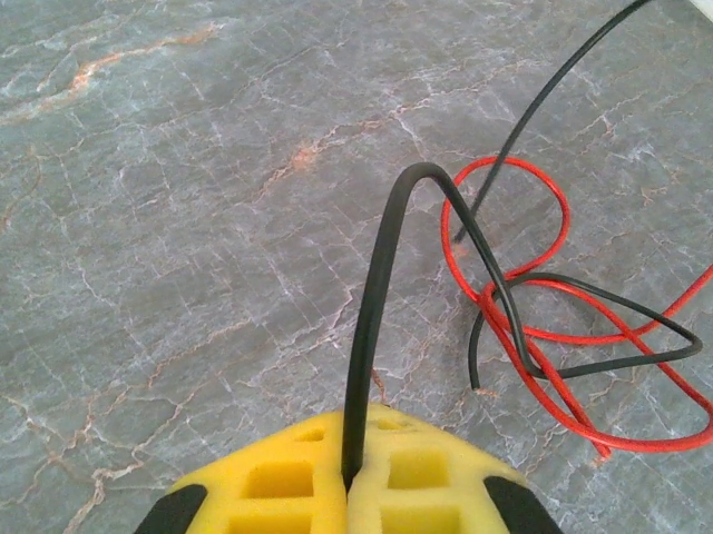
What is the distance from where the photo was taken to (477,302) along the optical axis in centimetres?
18.8

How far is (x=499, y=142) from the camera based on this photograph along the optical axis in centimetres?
24.4

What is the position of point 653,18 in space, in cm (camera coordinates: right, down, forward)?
(24.4, -20.2, 35.1)

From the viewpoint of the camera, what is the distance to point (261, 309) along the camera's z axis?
0.17 m

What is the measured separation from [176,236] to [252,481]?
135 mm

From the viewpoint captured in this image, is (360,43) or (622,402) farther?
(360,43)

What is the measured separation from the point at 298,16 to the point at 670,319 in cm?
26.0

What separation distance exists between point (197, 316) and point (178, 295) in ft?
0.04

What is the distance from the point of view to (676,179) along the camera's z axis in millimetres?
258

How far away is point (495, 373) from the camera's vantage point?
0.578ft

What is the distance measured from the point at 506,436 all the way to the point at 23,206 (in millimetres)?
208

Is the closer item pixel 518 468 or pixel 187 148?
pixel 518 468

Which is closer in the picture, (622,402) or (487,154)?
(622,402)

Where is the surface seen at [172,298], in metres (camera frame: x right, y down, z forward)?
(-0.068, 0.012, 0.166)

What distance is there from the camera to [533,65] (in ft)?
0.94

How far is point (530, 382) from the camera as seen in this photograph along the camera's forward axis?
16.0cm

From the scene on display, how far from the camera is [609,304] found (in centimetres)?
20.5
